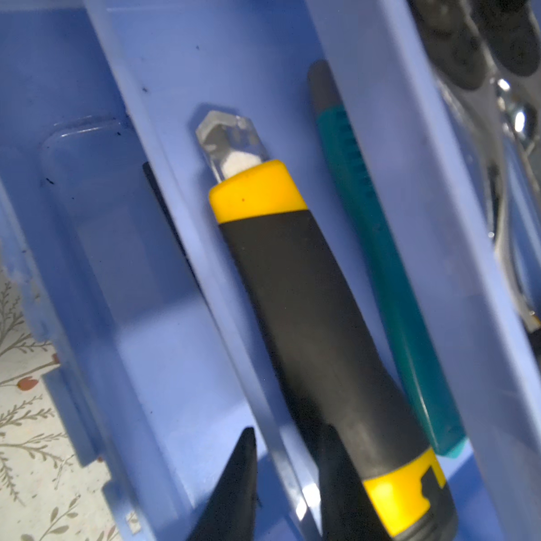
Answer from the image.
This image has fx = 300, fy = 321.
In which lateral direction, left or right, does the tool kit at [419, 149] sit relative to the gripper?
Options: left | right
right
